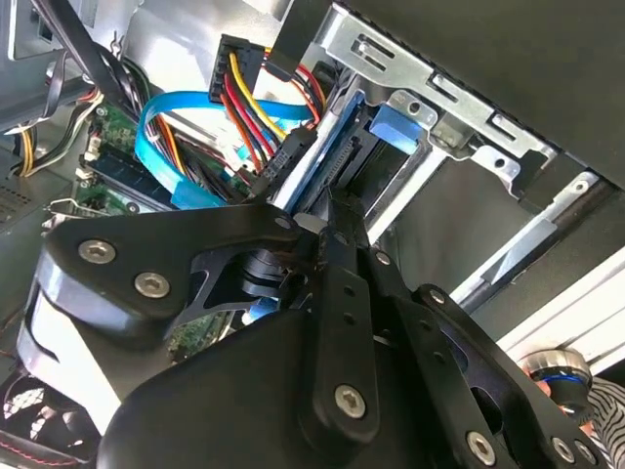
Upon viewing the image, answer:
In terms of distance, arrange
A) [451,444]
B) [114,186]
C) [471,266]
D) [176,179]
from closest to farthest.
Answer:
[451,444] < [176,179] < [471,266] < [114,186]

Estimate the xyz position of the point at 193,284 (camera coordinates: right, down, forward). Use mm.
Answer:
(-30, 13, 98)

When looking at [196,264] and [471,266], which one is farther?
[471,266]

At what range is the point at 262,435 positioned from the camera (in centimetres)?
6.1

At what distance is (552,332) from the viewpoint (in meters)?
0.379

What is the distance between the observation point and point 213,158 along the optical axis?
0.256 metres

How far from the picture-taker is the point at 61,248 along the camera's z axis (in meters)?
0.070

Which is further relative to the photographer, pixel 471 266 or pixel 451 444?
pixel 471 266

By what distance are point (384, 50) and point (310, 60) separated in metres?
0.151

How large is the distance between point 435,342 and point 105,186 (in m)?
0.319

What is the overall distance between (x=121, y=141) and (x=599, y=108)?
0.306m

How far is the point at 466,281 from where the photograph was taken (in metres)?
0.152

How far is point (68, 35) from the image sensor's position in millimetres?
162

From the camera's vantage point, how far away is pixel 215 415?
0.198ft

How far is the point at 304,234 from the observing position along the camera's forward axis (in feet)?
0.402

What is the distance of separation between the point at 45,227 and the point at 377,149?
312 mm

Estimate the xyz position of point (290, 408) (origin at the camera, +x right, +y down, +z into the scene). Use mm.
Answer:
(-4, 31, 67)

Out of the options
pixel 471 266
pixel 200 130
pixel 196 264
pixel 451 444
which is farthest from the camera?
pixel 200 130

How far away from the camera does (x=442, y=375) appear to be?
0.270ft

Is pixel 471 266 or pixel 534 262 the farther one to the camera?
pixel 471 266

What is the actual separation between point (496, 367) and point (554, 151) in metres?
0.069

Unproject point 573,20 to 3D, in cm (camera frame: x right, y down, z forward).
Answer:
(6.6, -5.3, 9.6)

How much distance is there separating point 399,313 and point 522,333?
35.3 centimetres
